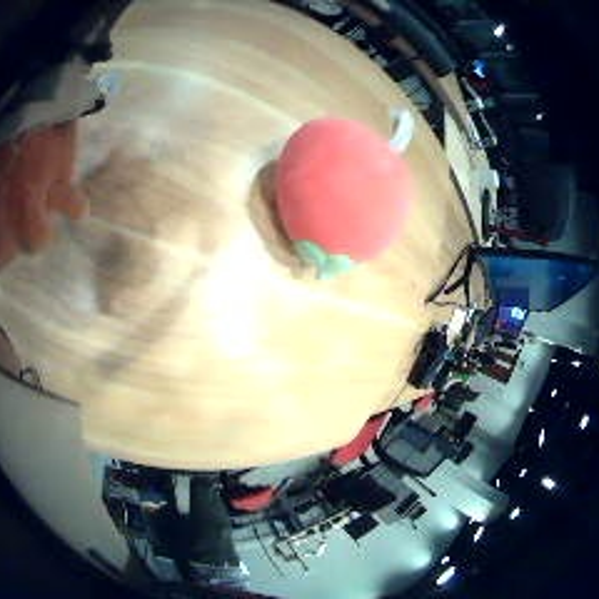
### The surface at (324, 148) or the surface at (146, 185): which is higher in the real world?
It's the surface at (324, 148).

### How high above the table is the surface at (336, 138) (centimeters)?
It's 7.8 centimeters up.

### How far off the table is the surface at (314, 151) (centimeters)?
It's 7.0 centimeters up.

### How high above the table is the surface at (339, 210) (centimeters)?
It's 7.7 centimeters up.

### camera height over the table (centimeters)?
It's 17.1 centimeters up.

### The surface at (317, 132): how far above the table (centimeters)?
It's 6.9 centimeters up.

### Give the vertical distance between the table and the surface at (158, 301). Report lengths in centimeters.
It's 0.0 centimeters up.

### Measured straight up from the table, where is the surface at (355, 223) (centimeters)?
Its height is 8.1 centimeters.

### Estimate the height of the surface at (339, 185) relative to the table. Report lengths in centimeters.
It's 8.0 centimeters up.

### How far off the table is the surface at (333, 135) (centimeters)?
It's 7.6 centimeters up.

